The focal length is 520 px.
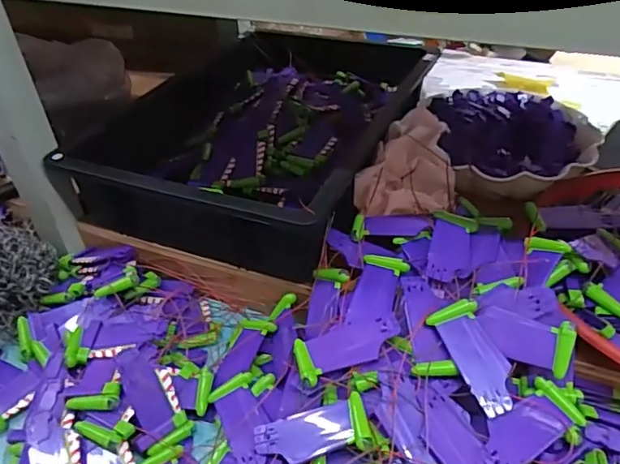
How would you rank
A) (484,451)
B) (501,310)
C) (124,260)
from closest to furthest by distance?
(484,451), (501,310), (124,260)

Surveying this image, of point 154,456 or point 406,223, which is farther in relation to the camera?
point 406,223

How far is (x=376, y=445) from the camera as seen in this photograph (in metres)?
0.38

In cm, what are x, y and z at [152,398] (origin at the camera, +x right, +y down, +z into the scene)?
(-13.3, 14.1, 43.8)

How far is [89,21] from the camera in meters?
0.94

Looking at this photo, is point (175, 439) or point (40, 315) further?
point (40, 315)

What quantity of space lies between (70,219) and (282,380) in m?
0.32

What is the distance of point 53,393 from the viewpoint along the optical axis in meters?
0.45

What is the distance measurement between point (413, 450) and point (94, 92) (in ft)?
1.93

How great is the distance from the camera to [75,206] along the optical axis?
589mm

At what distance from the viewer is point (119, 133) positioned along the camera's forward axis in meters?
0.63

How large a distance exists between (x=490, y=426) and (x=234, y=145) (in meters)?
0.42

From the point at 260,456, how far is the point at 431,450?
12.9 centimetres

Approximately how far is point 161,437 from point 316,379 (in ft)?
0.46

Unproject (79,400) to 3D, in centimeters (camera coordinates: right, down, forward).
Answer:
(-19.7, 14.4, 44.2)

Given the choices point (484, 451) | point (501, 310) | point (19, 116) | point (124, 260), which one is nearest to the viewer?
point (484, 451)

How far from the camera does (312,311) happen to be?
0.48 m

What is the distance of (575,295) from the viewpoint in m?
0.44

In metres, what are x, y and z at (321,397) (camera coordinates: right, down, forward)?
(0.010, 0.134, 0.420)

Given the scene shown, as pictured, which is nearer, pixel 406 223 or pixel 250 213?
pixel 250 213

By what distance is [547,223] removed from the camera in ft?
1.68

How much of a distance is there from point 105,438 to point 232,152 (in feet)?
1.14

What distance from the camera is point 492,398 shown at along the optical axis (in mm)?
389
